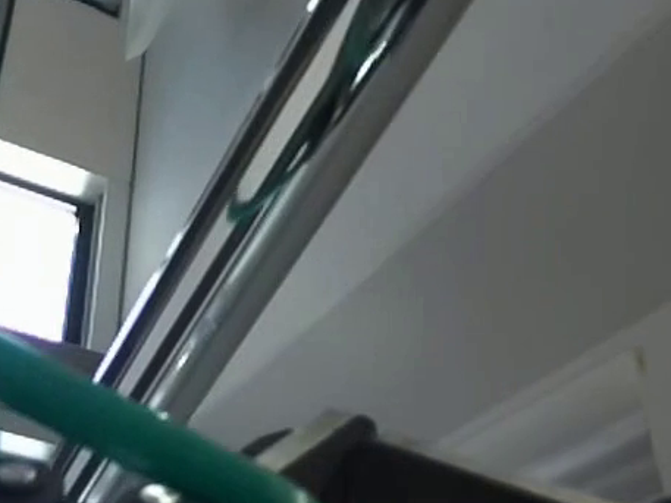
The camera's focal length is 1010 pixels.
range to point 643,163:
1.34m
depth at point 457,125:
2.35m
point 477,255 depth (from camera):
1.55m
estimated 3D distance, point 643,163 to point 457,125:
1.03m
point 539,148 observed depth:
1.52m
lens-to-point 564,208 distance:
1.43m
